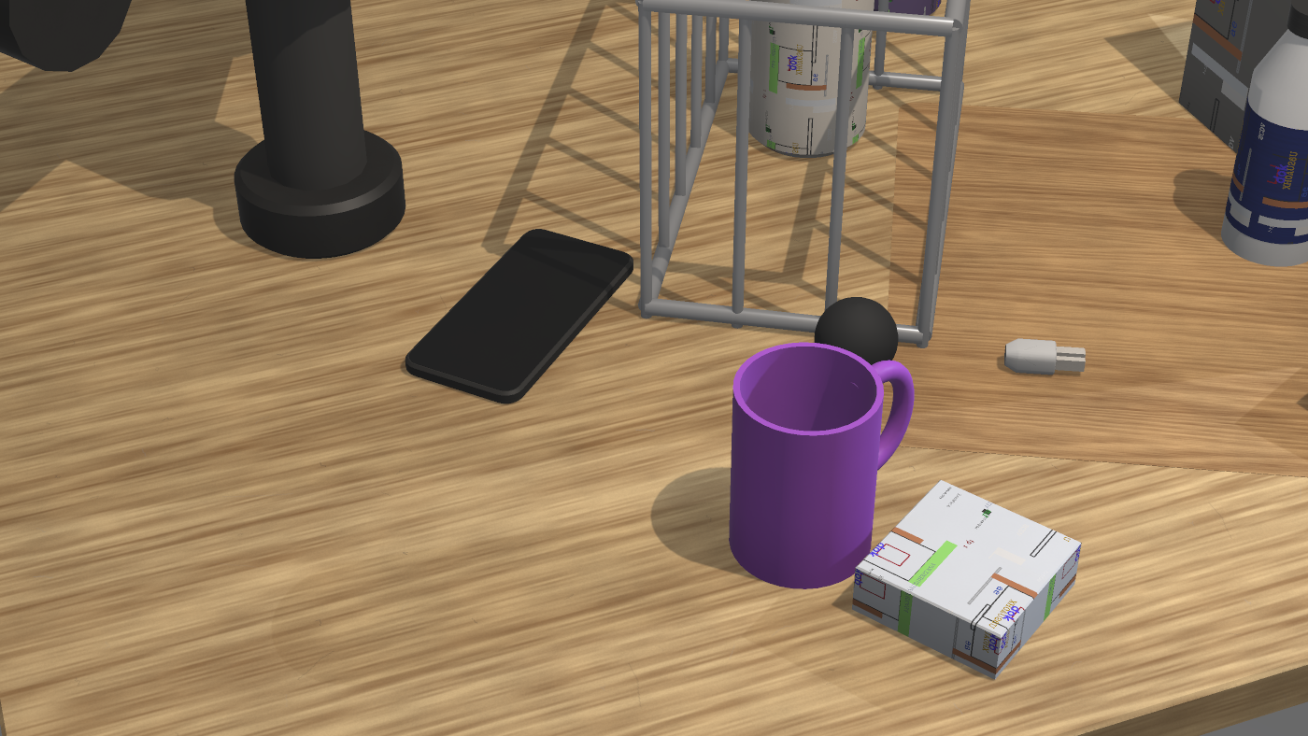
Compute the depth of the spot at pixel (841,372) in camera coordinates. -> 0.937 m.
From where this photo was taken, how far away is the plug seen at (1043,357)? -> 1.056 m.
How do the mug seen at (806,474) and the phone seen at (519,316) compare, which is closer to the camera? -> The mug.
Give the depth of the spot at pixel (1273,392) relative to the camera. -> 1.053 m.
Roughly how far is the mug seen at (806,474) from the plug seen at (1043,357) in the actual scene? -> 0.213 m.
